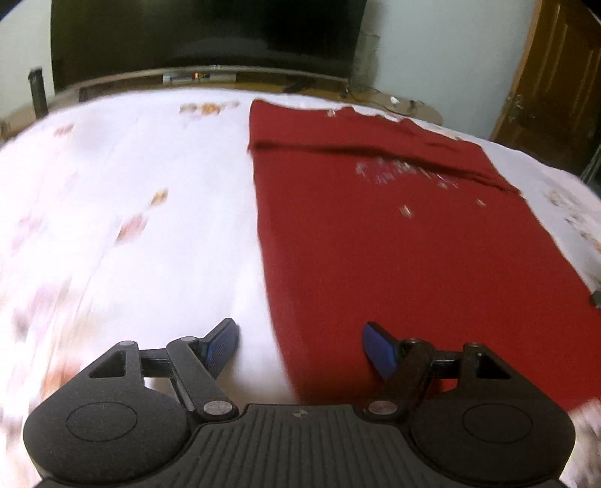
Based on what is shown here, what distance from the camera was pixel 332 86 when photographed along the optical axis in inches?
36.25

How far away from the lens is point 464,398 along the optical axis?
0.059m

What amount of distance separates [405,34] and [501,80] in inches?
25.08

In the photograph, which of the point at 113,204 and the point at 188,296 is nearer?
the point at 188,296

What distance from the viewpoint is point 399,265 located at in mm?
224

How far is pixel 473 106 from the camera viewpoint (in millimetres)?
1171

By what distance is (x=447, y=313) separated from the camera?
7.82 inches

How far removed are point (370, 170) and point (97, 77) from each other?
1.094 m

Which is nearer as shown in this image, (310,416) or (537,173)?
(310,416)

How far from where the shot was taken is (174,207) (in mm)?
225

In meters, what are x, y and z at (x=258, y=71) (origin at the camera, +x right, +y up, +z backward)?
(-0.144, 0.661, -0.833)

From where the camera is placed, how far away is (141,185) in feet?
0.773

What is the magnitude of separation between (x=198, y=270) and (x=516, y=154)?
0.938m

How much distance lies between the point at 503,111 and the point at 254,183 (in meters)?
1.603

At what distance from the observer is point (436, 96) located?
1.149 metres

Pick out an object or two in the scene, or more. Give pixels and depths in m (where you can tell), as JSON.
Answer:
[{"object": "large glossy black TV", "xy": [206, 33], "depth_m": 0.688}, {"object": "red garment", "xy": [394, 240], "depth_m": 0.245}, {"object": "brown panelled wooden door", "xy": [555, 86]}, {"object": "bed", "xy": [150, 225], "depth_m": 0.210}, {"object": "curved wooden stand", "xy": [394, 101], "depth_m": 0.963}]

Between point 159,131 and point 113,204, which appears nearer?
point 113,204

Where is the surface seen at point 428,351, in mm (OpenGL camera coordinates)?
(47, -33, -94)
